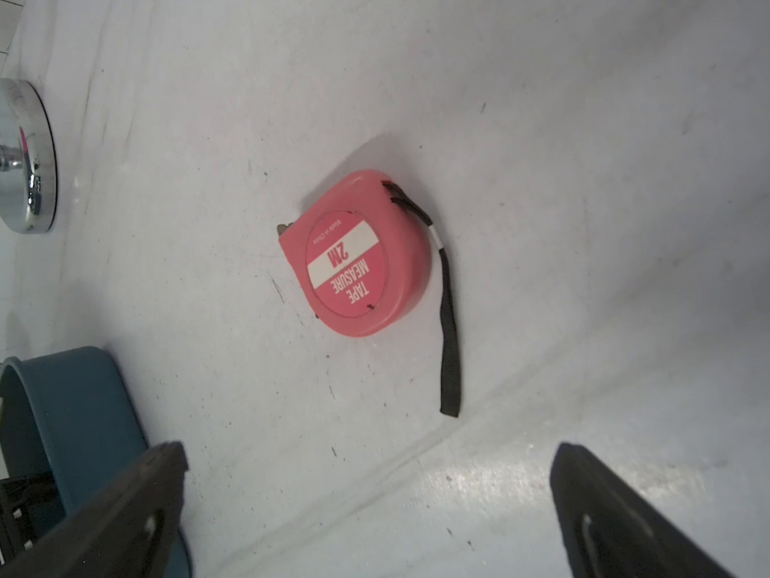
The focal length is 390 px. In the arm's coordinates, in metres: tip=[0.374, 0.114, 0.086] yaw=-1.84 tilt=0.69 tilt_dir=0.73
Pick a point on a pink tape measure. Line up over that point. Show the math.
Pink tape measure: pixel (357, 259)
Going straight down, the gripper lands at: (472, 366)
Error right in the image ~ -0.040 m
Error up in the image ~ 0.039 m
Image right, in the arm's axes = (cos(yaw), sin(yaw)) = (cos(-1.84), sin(-1.84)) = (-0.266, -0.964)
Image up, in the arm's axes = (-sin(yaw), cos(yaw)) = (0.964, -0.266)
Move = error right * image right + error up * image up = -0.040 * (-0.266, -0.964) + 0.039 * (0.964, -0.266) = (0.048, 0.028) m
Goal = tip + move = (0.374, 0.114) + (0.048, 0.028) = (0.422, 0.142) m
Distance to move = sqrt(0.048**2 + 0.028**2) = 0.056 m
Lined up to begin with (within 0.02 m)? 0.056 >= 0.02, so no
